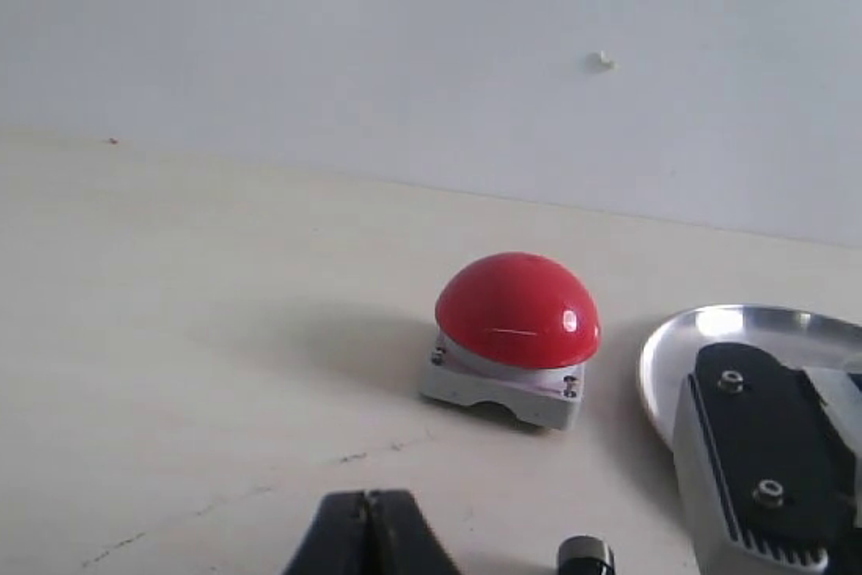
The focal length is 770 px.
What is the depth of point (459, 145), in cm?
66.4
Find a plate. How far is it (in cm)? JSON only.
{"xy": [666, 369], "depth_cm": 48.0}
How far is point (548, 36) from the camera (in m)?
0.606
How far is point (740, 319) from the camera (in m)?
0.531
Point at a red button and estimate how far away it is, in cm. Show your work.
Pixel: (517, 308)
Edge pixels: (436, 314), (594, 355)
Size in the image = √((594 - 436)² + (355 - 314)²) = 163 px
Real size ≈ 8.7 cm
Depth = focal length × real size / size in the image = 770 × 8.7 / 163 = 41.1 cm
